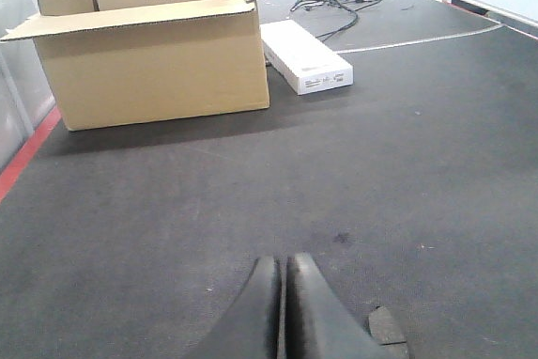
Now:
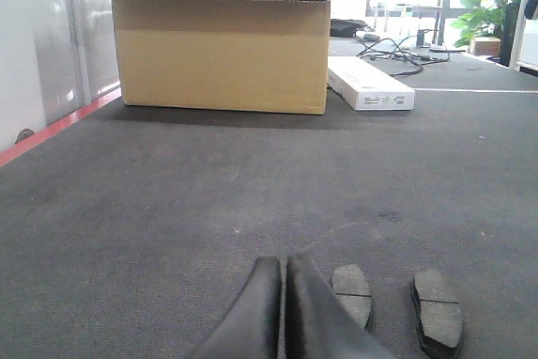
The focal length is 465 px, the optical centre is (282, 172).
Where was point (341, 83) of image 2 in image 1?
[280, 63]
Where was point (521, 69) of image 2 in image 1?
[452, 0]
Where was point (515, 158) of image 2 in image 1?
[449, 137]
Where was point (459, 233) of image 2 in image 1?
[403, 250]
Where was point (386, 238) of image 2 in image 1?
[341, 269]
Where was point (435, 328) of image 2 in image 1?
out of view
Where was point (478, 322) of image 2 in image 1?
[423, 354]
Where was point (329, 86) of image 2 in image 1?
[269, 66]
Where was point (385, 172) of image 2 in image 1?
[334, 181]
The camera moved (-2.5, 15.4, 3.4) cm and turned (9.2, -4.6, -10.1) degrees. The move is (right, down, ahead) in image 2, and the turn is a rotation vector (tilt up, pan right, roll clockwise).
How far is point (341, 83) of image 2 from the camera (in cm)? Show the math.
Match in image 1: (280, 63)
Lens distortion: small
Corrected for the turn = (280, 63) rotated by (-9.2, 4.6, 10.1) degrees = (329, 143)
Parallax in y = 143 - 83 = 60 px
Pixels from centre = 143 - 172 = -29 px
Depth = (focal length * move down - pixels from centre * move ahead) / parallax = (465 * 15.4 - (-29) * 3.4) / 60 = (7161 - (-98.6)) / 60 = 7259.6 / 60 = 121.0 cm
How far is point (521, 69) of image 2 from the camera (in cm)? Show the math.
Match in image 1: (452, 0)
Lens distortion: small
Corrected for the turn = (452, 0) rotated by (-9.2, 4.6, 10.1) degrees = (509, 111)
Parallax in y = 111 - 69 = 42 px
Pixels from centre = 111 - 172 = -61 px
Depth = (focal length * move down - pixels from centre * move ahead) / parallax = (465 * 15.4 - (-61) * 3.4) / 42 = (7161 - (-207.4)) / 42 = 7368.4 / 42 = 175.4 cm
